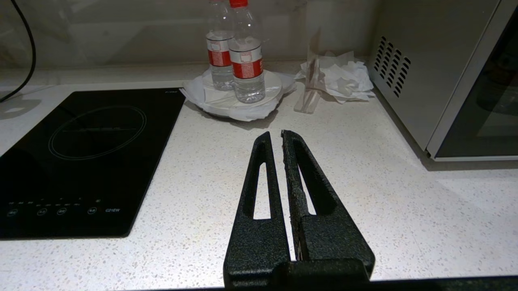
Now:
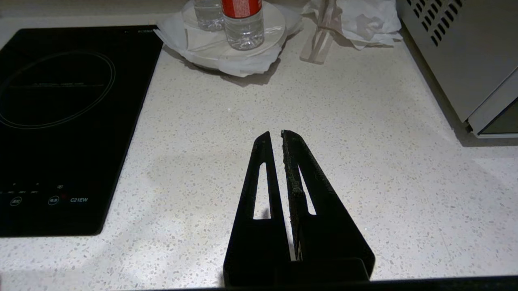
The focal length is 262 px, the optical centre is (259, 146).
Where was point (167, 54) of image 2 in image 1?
[188, 108]
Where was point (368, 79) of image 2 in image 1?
[349, 123]
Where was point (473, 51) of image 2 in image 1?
[421, 97]
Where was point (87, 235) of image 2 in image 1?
[117, 236]
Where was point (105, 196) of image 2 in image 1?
[133, 208]
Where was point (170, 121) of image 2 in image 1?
[189, 154]
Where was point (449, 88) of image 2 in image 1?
[411, 127]
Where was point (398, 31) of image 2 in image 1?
[371, 90]
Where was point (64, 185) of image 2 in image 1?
[102, 199]
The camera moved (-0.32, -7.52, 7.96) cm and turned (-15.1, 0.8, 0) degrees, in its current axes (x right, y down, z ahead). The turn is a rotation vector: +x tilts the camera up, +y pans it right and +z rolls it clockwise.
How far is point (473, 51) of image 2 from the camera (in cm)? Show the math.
Match in image 1: (421, 97)
Lens distortion: small
Corrected for the turn = (421, 97) rotated by (15.1, -0.8, 0) degrees = (430, 21)
Parallax in x = 430 − 473 = -43 px
Pixels from centre = 430 − 259 = 171 px
Depth = (focal length × move right − pixels from centre × move ahead) / parallax = (262 × (-0.32) − 171 × 7.96) / (-43) = (-83.84 − 1361.16) / (-43) = -1445 / (-43) = 33.6 cm
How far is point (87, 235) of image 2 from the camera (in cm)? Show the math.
Match in image 1: (117, 236)
Lens distortion: small
Corrected for the turn = (117, 236) rotated by (15.1, -0.8, 0) degrees = (120, 164)
Parallax in y = 164 − 235 = -71 px
Pixels from centre = 164 − 146 = 18 px
Depth = (focal length × move down − pixels from centre × move ahead) / parallax = (262 × (-7.52) − 18 × 7.96) / (-71) = (-1970.24 − 143.28) / (-71) = -2113.52 / (-71) = 29.8 cm
